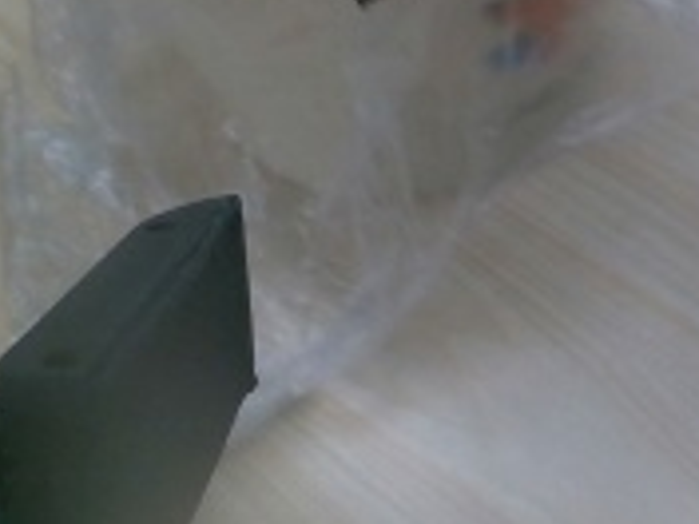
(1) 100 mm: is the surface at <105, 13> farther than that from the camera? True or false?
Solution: True.
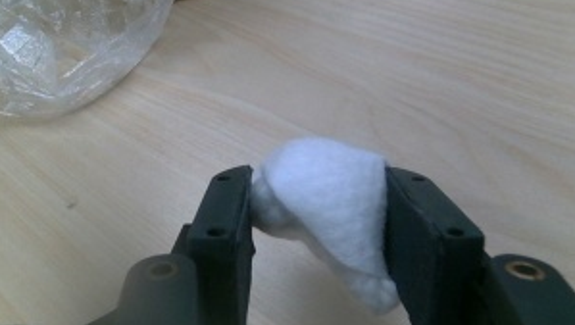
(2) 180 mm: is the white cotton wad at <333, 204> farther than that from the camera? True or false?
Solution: False.
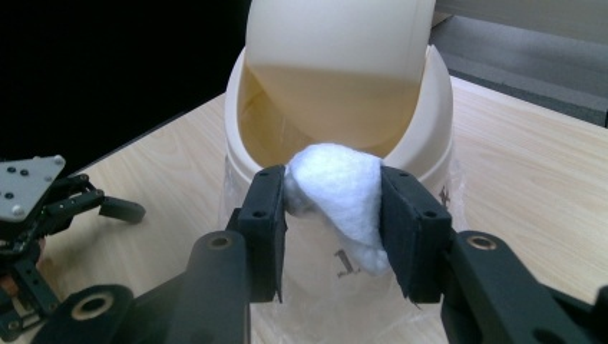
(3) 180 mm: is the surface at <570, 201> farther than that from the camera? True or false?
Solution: True.
